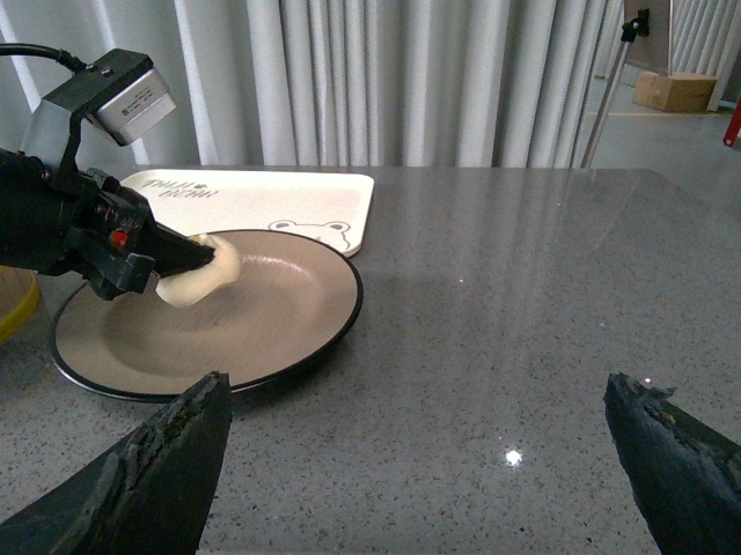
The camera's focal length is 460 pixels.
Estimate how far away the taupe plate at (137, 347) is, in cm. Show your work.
Actual span ≈ 21.2 cm
Edges: (68, 377), (351, 265)
Span in pixels = √((351 - 68)² + (377 - 265)²) = 304 px
Depth = focal length × actual span / span in pixels = 460 × 21.2 / 304 = 32.1 cm
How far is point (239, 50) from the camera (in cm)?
72.7
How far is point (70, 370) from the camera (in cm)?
27.5
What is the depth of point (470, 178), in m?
0.750
